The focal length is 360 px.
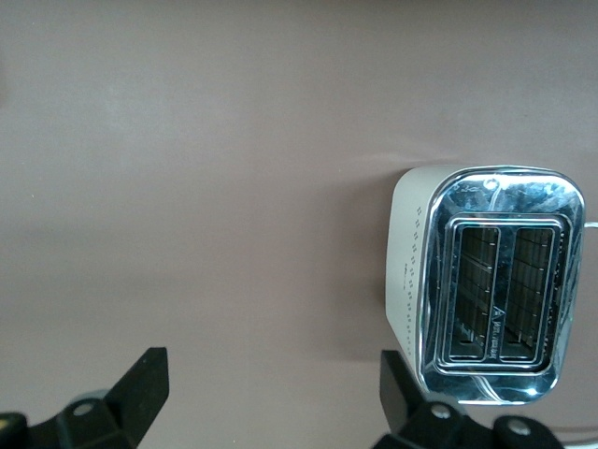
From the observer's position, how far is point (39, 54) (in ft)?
1.611

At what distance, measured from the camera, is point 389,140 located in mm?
503

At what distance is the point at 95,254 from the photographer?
53.6cm

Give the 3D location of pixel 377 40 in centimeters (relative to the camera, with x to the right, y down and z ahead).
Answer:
(10.3, -24.8, 48.2)

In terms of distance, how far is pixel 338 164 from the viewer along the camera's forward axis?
0.510m

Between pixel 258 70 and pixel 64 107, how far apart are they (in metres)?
0.278

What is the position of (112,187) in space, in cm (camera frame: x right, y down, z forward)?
(-27.3, -5.6, 51.9)

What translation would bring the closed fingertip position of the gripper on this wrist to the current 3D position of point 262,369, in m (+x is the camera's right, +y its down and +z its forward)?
(-0.051, 0.165, 0.400)

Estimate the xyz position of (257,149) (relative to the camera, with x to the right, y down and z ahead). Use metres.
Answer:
(-0.062, -0.108, 0.508)

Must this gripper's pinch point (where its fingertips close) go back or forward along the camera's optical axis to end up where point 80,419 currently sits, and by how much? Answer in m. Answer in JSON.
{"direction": "back", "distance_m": 0.064}

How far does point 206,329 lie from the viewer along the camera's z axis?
1.816ft

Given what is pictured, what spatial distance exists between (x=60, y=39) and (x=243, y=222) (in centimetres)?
35.0

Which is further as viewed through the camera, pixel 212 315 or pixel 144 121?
pixel 212 315

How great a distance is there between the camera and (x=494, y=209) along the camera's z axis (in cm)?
33.7

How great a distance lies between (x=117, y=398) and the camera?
0.372 ft

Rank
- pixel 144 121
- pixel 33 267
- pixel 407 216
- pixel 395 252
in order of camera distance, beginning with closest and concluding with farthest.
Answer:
pixel 407 216
pixel 395 252
pixel 144 121
pixel 33 267

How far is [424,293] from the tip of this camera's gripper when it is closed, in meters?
0.236

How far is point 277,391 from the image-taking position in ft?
1.869

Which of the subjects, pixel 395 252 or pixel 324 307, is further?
pixel 324 307

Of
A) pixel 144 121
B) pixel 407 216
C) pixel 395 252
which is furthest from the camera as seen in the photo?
pixel 144 121

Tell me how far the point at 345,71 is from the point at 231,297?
36.2 centimetres

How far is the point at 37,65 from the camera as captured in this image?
19.41 inches

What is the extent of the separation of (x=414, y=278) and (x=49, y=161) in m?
0.521

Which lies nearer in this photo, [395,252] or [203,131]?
[395,252]

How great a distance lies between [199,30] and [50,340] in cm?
51.6

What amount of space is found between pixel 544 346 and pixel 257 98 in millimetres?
448

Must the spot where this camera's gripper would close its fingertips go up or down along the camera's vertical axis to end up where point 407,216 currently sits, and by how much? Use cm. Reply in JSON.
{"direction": "up", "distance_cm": 7.1}
